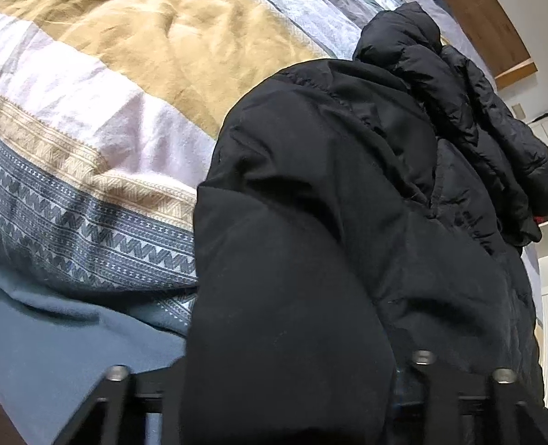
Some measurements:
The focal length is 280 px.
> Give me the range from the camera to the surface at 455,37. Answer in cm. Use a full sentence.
The distance between the lens and the surface at 455,37 is 107.2 centimetres.
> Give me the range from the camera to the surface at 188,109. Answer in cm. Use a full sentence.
The distance between the lens and the surface at 188,109 is 14.9 centimetres.
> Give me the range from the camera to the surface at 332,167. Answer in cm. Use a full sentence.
The distance between the lens and the surface at 332,167 is 11.9 centimetres.
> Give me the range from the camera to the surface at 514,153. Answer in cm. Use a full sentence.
The distance between the lens and the surface at 514,153 is 23.3 centimetres.
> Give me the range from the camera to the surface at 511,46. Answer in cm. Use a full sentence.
The distance between the lens and the surface at 511,46 is 111.5 centimetres.
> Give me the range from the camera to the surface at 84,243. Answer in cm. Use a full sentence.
The distance between the lens and the surface at 84,243 is 11.1 centimetres.
